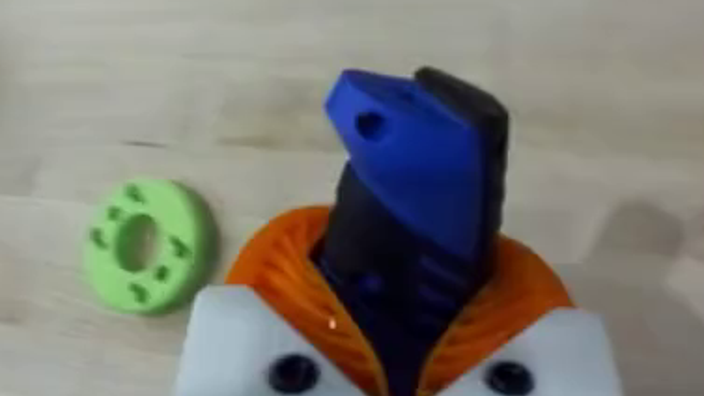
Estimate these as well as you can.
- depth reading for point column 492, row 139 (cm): 16.2
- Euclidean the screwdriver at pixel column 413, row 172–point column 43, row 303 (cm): 40.3
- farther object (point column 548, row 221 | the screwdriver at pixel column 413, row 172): point column 548, row 221
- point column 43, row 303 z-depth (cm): 48.5
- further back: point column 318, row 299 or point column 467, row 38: point column 467, row 38
